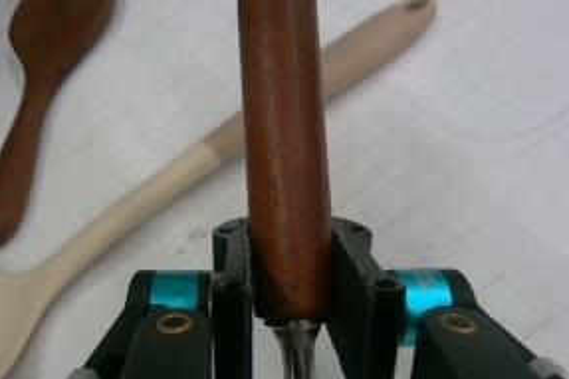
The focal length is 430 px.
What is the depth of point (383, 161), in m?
0.18
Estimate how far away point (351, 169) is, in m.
0.18
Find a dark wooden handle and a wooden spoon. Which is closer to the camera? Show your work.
Dark wooden handle: at (288, 199), depth ≈ 9.3 cm
Wooden spoon: at (56, 32), depth ≈ 27.1 cm
Compare the depths: 9.3 < 27.1
Closer: dark wooden handle
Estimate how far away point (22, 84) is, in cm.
27.6
